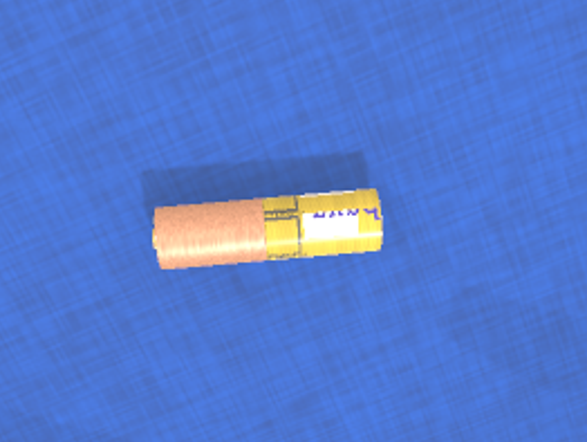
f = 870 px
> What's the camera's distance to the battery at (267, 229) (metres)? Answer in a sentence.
The battery at (267, 229) has a depth from the camera of 0.248 metres.
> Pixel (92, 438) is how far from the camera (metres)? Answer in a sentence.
The camera is separated from pixel (92, 438) by 0.283 metres.
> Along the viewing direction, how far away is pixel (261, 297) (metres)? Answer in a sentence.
Along the camera's viewing axis, pixel (261, 297) is 0.273 metres out.
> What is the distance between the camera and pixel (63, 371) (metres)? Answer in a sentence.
Seen from the camera, pixel (63, 371) lies at a depth of 0.275 metres.
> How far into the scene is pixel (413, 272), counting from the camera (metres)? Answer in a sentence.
Pixel (413, 272) lies at roughly 0.274 metres from the camera.
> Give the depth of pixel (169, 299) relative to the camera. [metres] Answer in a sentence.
Pixel (169, 299) appears at a camera distance of 0.271 metres.
